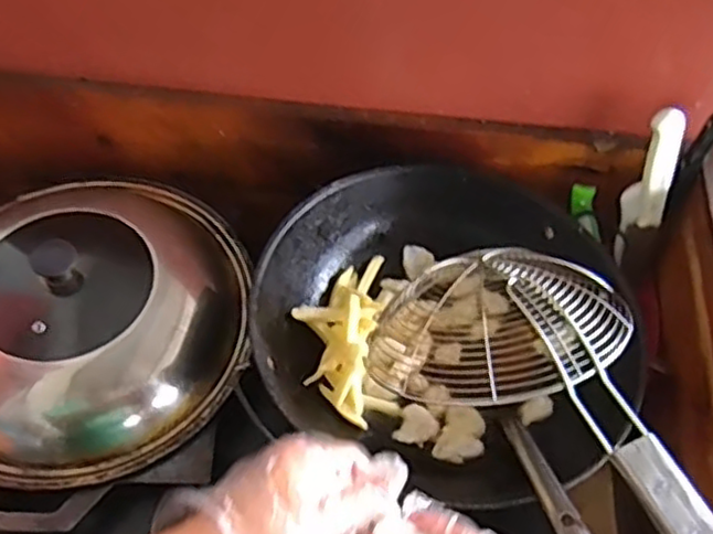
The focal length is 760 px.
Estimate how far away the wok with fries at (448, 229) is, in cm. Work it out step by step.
Opposite edges: (252, 292), (626, 292)
Real span ≈ 33.4 cm
Span in pixels = 626 − 252 = 374 px
Depth = focal length × real span ÷ span in pixels = 760 × 33.4 ÷ 374 = 67.9 cm
